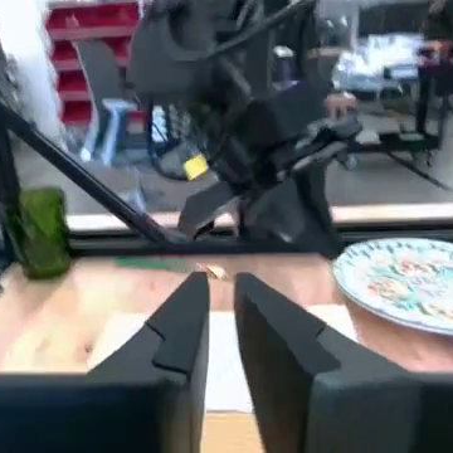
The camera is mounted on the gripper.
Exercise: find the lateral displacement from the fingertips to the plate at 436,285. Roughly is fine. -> right: 0.27 meters
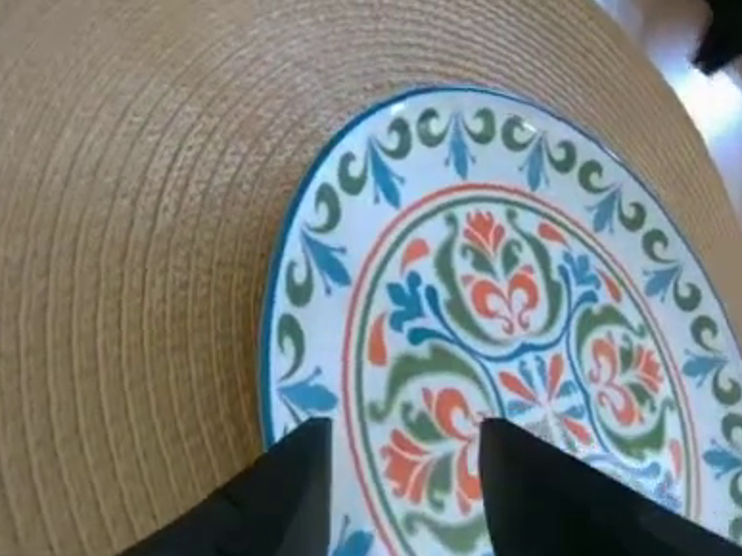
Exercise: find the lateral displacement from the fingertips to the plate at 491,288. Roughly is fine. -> right: 0.03 meters
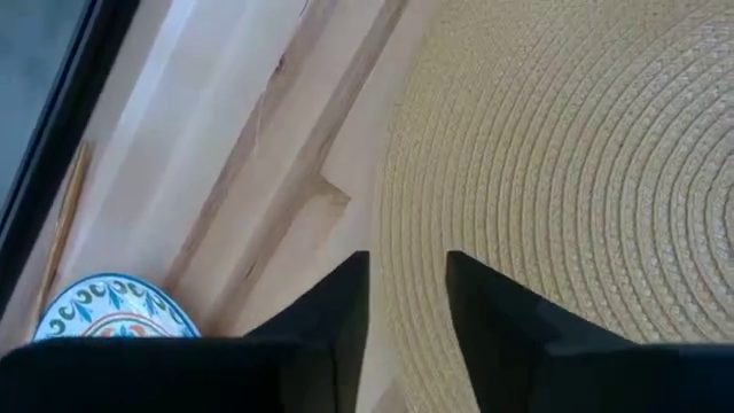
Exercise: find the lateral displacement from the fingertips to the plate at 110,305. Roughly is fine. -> left: 0.19 meters
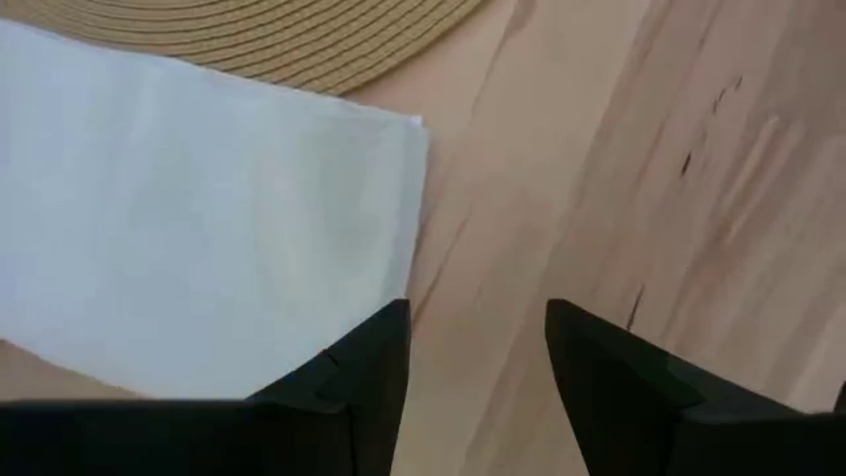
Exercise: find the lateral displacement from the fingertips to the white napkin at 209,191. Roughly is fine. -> left: 0.10 meters
